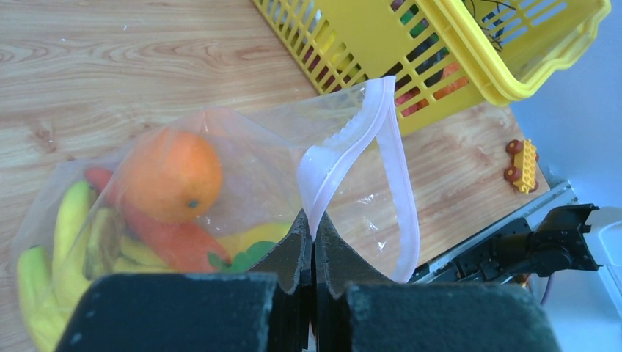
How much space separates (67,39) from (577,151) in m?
0.878

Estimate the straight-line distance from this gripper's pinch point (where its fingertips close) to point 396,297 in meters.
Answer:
0.117

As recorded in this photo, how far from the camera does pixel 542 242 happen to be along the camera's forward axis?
0.434 metres

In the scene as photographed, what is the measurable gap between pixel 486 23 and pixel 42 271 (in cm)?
63.1

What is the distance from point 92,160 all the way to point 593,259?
23.31 inches

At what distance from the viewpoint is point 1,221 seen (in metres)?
0.279

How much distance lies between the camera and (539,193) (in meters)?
0.629

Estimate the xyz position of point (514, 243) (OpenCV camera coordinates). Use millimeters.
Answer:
(306, 99, 486)

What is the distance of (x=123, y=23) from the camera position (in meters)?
0.375

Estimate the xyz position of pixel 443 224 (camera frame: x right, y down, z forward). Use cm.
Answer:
(19.9, 7.1, 49.7)

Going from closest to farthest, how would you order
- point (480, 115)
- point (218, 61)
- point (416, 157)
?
1. point (218, 61)
2. point (416, 157)
3. point (480, 115)

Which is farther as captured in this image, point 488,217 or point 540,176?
point 540,176

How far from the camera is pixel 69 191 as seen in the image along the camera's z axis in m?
0.300

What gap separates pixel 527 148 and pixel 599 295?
324 mm

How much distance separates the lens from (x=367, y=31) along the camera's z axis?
327 mm

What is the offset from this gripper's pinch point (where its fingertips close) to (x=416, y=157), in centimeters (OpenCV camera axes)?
(16.3, -5.3, 36.4)

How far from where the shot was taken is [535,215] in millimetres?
604

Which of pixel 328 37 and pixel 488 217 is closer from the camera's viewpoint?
pixel 328 37

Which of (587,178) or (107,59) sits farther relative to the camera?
(587,178)

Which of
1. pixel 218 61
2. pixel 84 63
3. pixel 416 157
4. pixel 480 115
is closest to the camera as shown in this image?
pixel 84 63

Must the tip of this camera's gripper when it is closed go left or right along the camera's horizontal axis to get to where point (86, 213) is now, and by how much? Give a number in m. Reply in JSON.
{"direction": "left", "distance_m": 0.215}

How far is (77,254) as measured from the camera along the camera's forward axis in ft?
0.913

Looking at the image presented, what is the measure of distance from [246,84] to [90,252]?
0.261 meters

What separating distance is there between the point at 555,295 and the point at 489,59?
1.705 feet

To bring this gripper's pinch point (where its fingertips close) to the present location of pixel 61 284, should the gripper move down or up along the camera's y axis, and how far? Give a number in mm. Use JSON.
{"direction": "down", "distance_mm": 74}

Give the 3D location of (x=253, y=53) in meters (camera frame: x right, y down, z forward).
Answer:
(-0.088, -0.175, 0.439)

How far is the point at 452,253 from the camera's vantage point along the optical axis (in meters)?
0.491
